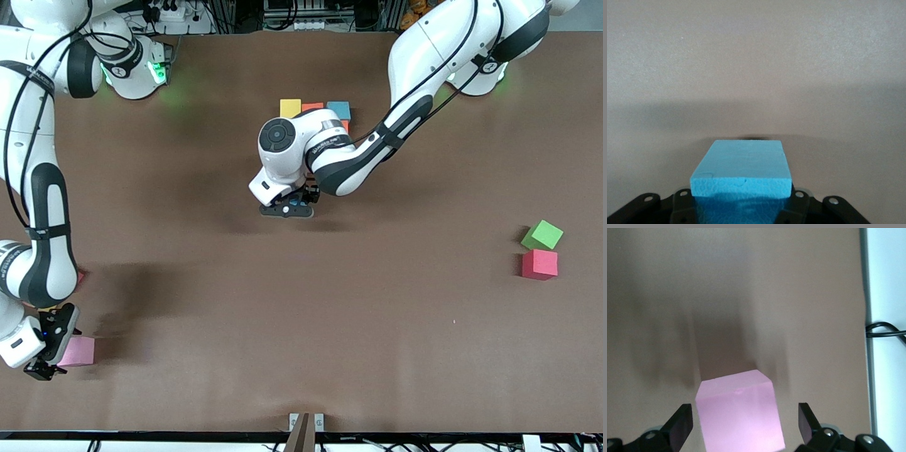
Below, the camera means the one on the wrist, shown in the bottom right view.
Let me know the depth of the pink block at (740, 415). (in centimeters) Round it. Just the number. 14
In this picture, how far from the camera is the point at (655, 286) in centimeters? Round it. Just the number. 18
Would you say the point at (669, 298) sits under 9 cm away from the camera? nope
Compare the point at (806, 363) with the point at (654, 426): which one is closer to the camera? point at (654, 426)
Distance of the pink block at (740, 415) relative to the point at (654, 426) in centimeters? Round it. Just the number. 10
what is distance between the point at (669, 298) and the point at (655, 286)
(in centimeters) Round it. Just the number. 2
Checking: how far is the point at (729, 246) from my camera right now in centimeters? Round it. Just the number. 20
